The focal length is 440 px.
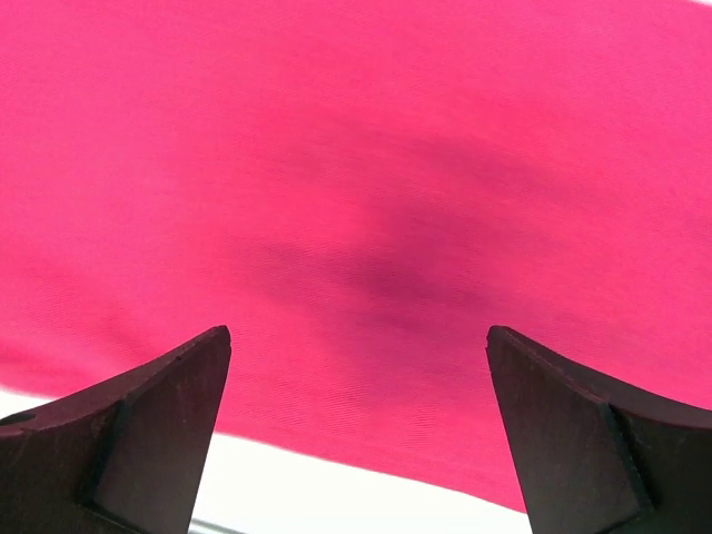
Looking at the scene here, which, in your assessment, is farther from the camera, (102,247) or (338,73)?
(102,247)

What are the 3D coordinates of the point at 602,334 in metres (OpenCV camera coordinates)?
(0.104, 0.028, 0.186)

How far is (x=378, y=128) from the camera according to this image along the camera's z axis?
172 mm

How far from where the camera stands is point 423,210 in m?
0.179

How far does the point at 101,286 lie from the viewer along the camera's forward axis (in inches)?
8.12

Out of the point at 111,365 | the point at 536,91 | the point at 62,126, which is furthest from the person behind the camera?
the point at 111,365

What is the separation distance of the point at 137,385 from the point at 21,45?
171 millimetres

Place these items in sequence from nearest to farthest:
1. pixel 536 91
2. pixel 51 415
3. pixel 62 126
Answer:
pixel 51 415 → pixel 536 91 → pixel 62 126

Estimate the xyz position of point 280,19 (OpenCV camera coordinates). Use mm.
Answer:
(-30, -94, 163)

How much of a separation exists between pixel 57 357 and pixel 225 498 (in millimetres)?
120

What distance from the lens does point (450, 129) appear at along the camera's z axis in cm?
16.9

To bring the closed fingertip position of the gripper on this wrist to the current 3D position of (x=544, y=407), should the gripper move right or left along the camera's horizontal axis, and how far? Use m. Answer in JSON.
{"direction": "right", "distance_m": 0.046}

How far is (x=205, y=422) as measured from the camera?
12.6 cm

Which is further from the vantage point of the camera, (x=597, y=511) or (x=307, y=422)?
(x=307, y=422)

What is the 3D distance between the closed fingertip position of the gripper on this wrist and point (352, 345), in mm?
54

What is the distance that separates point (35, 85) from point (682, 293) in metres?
0.284

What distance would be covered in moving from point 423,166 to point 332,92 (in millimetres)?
46

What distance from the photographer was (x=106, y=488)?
3.06 inches

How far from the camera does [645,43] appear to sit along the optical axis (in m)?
0.153

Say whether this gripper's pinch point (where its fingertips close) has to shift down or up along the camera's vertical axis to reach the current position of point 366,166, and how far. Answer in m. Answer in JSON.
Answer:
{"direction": "up", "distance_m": 0.065}

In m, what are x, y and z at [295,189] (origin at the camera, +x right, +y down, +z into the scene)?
(-0.028, -0.034, 0.183)

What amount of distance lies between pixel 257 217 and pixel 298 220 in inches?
0.71

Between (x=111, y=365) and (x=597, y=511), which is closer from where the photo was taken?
(x=597, y=511)

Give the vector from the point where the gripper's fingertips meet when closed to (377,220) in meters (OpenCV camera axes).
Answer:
(0.009, -0.044, 0.034)

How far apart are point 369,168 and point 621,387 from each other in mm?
120

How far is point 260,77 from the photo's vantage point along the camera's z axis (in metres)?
0.171

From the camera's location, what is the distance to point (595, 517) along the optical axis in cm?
8.3
